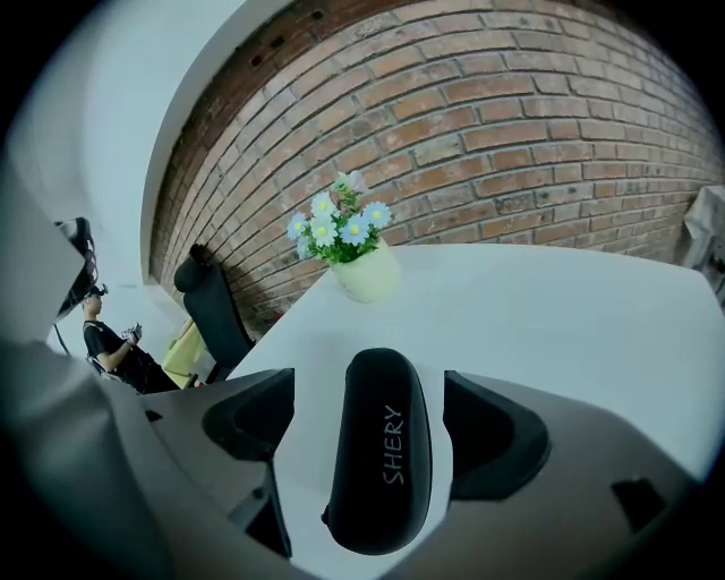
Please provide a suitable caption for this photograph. A gripper holds a black case labelled "SHERY" above a white table, with potted flowers standing near a brick wall.
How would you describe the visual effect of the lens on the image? The image shows strong wide-angle distortion, with straight lines appearing curved and the corners darkened.
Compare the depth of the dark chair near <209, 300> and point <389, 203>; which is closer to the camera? point <389, 203>
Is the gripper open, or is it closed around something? It appears open.
